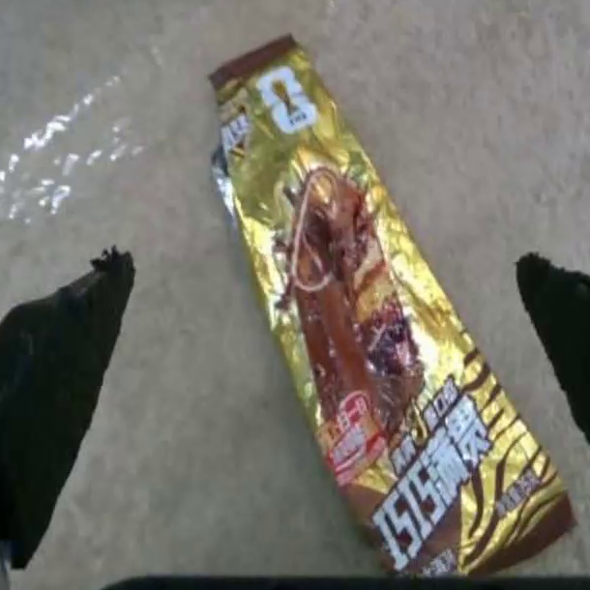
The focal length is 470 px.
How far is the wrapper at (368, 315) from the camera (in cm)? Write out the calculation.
Physical size ≈ 7.1 cm
Edge pixels: (287, 365), (434, 276)
Size in pixels = sqrt((434 - 287)^2 + (365 - 276)^2) = 172 px
Depth = focal length * physical size / size in pixels = 470 * 7.1 / 172 = 19.4 cm
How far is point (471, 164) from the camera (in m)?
0.23
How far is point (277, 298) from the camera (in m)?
0.21
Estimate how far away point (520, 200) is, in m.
0.22
